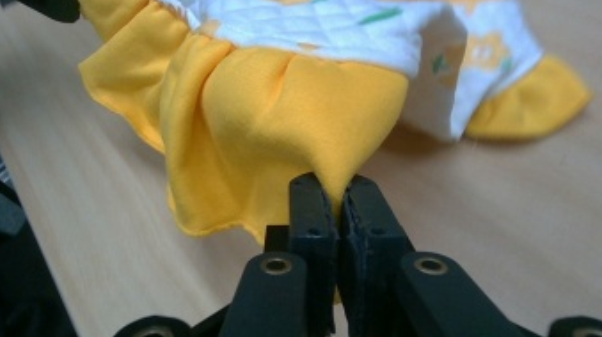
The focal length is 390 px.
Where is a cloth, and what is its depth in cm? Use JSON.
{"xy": [263, 66], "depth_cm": 11.8}
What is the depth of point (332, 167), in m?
0.099
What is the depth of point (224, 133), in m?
0.124
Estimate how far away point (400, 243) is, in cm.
7.5
